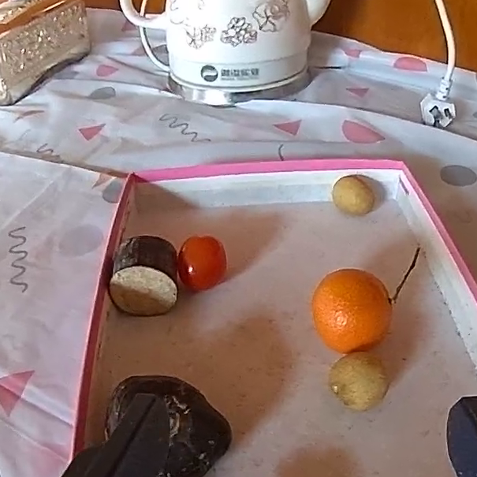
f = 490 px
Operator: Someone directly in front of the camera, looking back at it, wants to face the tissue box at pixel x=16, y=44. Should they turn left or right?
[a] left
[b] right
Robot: b
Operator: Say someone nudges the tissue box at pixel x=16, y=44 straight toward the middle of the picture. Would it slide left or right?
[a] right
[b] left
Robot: a
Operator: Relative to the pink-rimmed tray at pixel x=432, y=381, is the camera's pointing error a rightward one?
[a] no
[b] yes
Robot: a
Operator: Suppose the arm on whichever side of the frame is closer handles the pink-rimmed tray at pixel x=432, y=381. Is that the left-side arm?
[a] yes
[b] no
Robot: b
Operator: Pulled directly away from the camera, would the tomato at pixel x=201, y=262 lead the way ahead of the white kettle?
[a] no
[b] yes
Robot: a
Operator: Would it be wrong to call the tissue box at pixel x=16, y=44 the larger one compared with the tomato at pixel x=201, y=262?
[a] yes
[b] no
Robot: b
